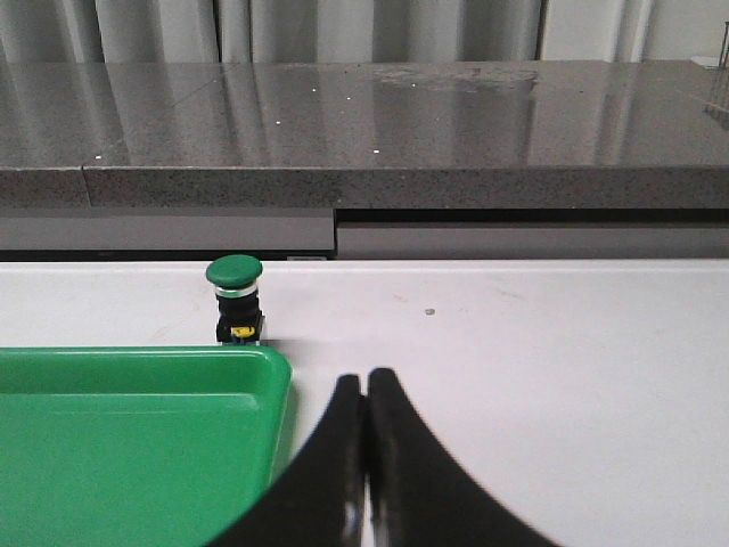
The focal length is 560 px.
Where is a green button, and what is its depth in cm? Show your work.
Pixel: (234, 270)
Edge pixels: (206, 274), (260, 269)
Apparent size = √((260 - 206)² + (274 - 269)²) = 54 px
True size ≈ 3.6 cm
Distance from the camera = focal length × true size / apparent size = 560 × 3.6 / 54 = 37.3 cm
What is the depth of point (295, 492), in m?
0.07
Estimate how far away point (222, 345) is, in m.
0.39
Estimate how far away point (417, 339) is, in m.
0.44
